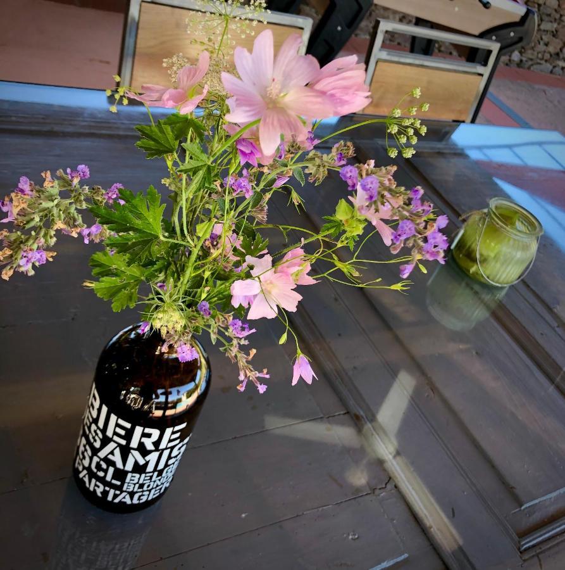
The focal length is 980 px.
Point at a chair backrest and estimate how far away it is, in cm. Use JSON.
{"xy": [428, 74], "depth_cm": 337.1}
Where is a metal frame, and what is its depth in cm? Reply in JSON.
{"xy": [430, 60], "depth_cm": 333.5}
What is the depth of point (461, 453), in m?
2.126
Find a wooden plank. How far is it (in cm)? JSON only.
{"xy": [431, 83], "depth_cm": 339.7}
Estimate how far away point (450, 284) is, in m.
2.524
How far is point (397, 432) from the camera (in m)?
2.130
